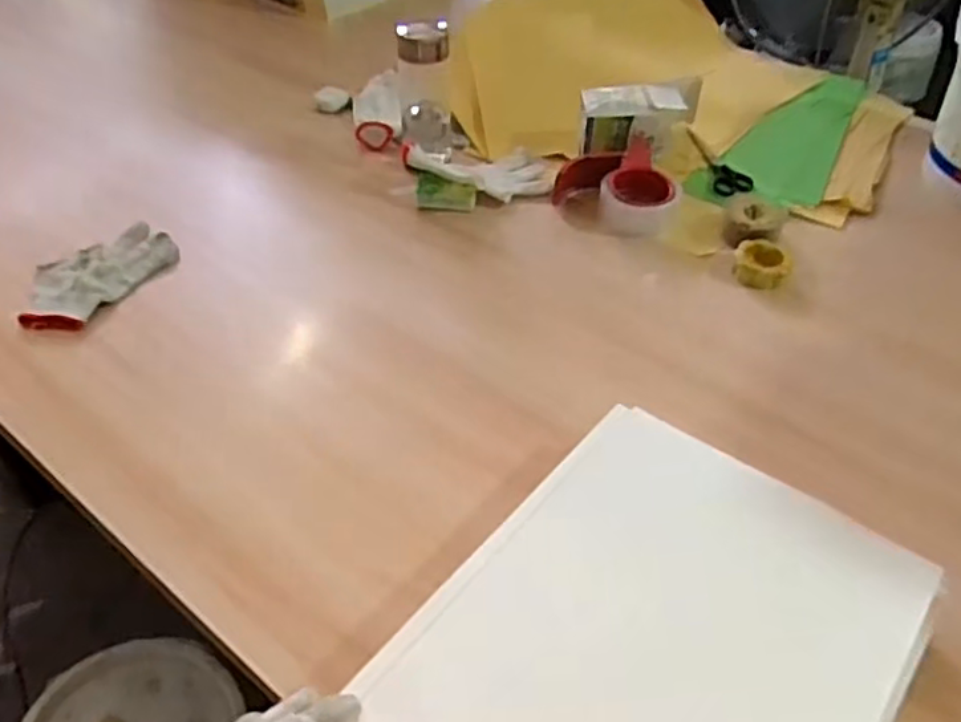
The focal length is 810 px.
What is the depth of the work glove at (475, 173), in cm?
106.5
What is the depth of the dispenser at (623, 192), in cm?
103.0
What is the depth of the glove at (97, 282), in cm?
92.9
